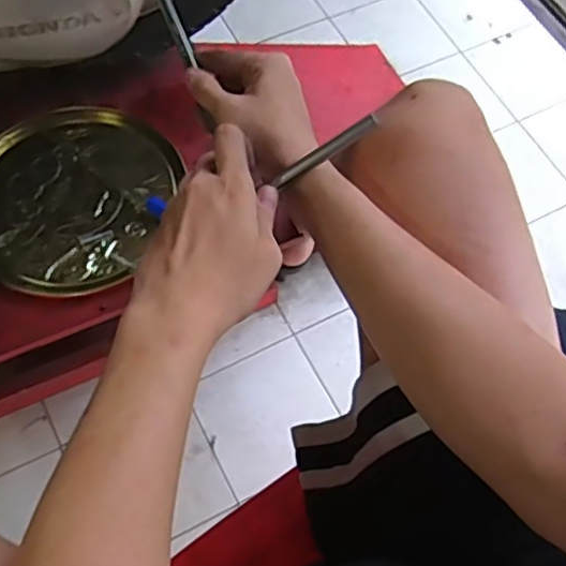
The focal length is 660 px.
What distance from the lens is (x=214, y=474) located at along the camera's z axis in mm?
971

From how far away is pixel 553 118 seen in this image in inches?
50.62

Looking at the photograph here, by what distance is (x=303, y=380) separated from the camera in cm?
102.0

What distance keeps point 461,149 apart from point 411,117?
0.138 feet

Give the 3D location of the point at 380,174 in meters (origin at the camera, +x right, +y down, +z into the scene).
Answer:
(0.068, -0.076, 0.464)

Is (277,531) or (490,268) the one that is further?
(277,531)

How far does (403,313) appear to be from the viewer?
39.9cm

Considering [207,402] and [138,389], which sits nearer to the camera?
[138,389]

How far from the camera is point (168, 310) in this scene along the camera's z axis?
1.168 ft

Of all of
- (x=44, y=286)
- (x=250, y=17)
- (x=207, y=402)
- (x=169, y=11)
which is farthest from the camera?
(x=250, y=17)

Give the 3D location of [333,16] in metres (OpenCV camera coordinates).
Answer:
(0.108, -0.563, 1.423)

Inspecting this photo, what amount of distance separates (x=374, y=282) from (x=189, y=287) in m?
0.120

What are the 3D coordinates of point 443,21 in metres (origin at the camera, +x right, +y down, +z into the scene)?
(0.337, -0.548, 1.410)

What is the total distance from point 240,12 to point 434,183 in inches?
43.43

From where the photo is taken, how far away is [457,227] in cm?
43.7

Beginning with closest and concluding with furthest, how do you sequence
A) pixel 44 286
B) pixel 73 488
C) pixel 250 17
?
pixel 73 488, pixel 44 286, pixel 250 17

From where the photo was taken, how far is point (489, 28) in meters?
1.401

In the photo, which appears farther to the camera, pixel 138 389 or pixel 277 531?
pixel 277 531

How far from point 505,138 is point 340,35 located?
1.331ft

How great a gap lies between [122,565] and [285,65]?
34.5 centimetres

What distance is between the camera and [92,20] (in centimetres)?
59.0

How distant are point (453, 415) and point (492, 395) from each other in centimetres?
2.6

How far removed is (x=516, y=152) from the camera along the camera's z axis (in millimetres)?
1259
